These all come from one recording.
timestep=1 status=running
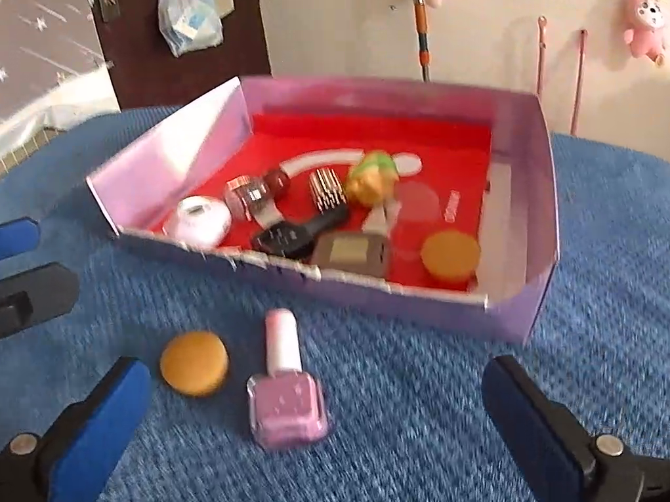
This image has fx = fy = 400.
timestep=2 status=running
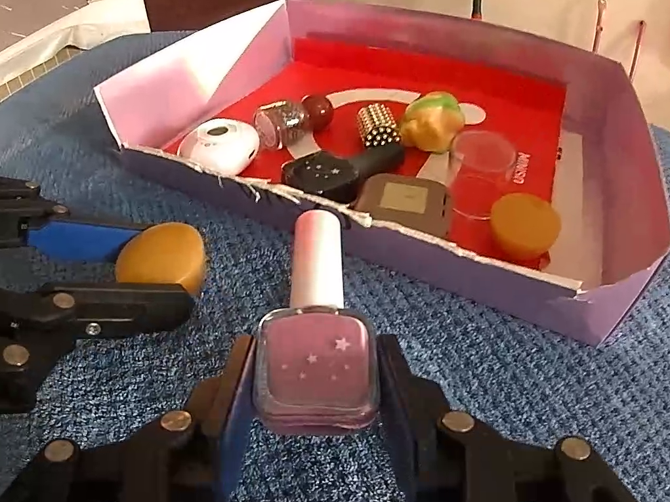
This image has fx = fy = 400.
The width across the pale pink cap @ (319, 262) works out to 17 mm.
